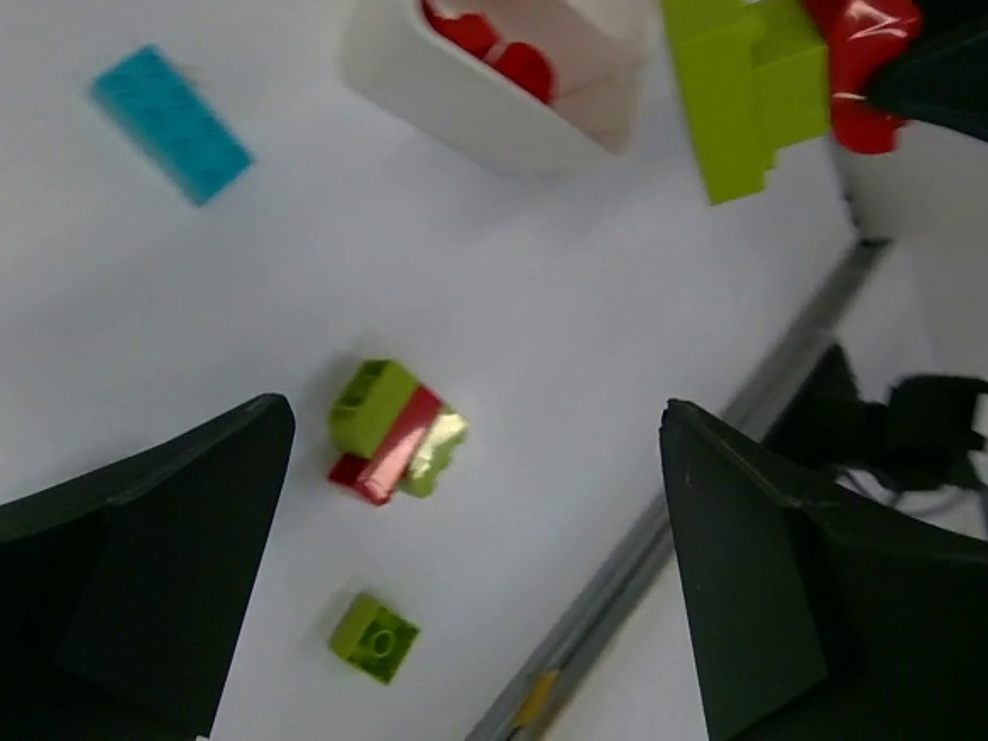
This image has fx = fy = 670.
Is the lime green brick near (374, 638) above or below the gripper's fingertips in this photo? In the photo, the lime green brick near (374, 638) is below the gripper's fingertips.
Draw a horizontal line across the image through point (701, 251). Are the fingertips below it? Yes.
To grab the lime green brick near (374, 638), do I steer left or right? Hmm, left.
